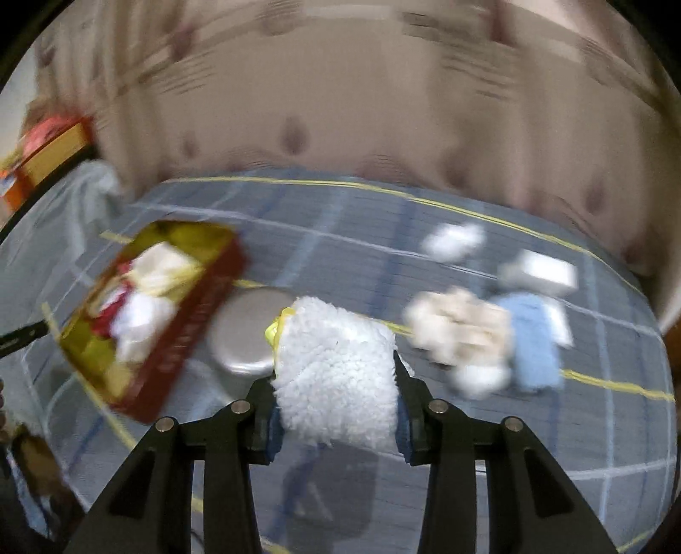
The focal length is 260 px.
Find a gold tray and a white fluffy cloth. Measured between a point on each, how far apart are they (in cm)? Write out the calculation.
Gold tray: pixel (170, 315), depth ≈ 19.4 cm
White fluffy cloth: pixel (336, 371), depth ≈ 8.8 cm
Difference in the image plane ≈ 14.5 cm
Depth difference = 19.4 - 8.8 = 10.6 cm
Distance = √(difference in the image plane² + depth difference²) = √(14.5² + 10.6²) = 18.0 cm
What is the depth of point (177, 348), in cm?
20.3
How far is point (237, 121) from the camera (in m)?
0.406
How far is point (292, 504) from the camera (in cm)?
14.1
